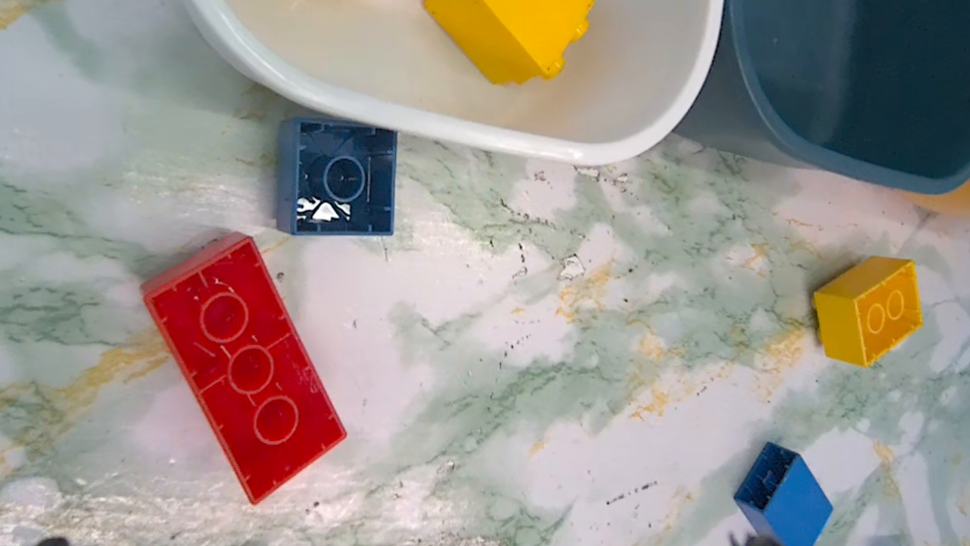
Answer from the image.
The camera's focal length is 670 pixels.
Prompt: In terms of the image's left and right, which way does the red lego at (217, 307) go to reach the small blue lego at (782, 502)? Answer in JSON.
Response: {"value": "right"}

Prompt: Given a maximum jaw aperture of 7 cm, is the red lego at (217, 307) narrow enough to be grasped between the jaws? Answer in JSON.
Response: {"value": true}

Prompt: As seen in the frame, should the small blue lego at (782, 502) be carried up or down to reach the red lego at (217, 307)? Answer in JSON.
Response: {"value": "up"}

